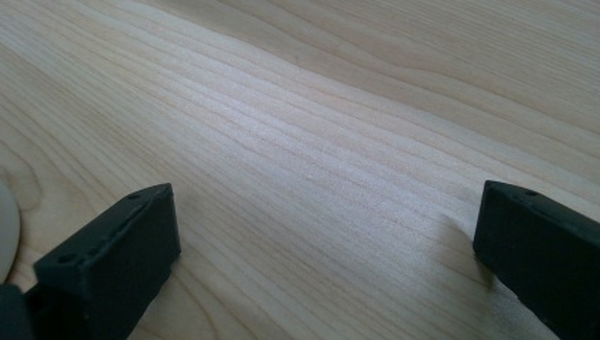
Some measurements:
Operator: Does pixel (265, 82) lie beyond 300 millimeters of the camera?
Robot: Nope.
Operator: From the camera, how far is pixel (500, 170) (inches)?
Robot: 4.3 inches.
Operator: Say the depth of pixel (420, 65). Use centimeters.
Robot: 13.1 centimeters.
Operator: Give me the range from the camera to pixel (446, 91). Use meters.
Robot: 0.125 meters.
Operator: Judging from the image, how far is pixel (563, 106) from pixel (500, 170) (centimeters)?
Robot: 4.4 centimeters.
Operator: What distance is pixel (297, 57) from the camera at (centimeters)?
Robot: 13.3 centimeters.
